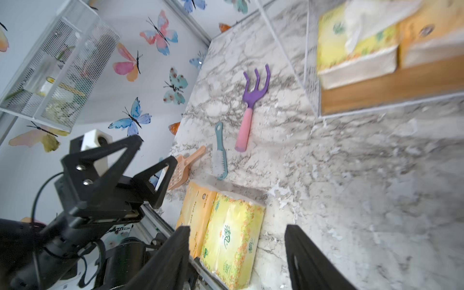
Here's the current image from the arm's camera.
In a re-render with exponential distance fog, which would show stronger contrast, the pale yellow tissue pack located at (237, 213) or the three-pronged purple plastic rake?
the pale yellow tissue pack
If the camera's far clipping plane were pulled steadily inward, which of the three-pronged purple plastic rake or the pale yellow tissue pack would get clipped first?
the three-pronged purple plastic rake
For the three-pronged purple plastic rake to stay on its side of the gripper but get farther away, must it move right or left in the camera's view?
right
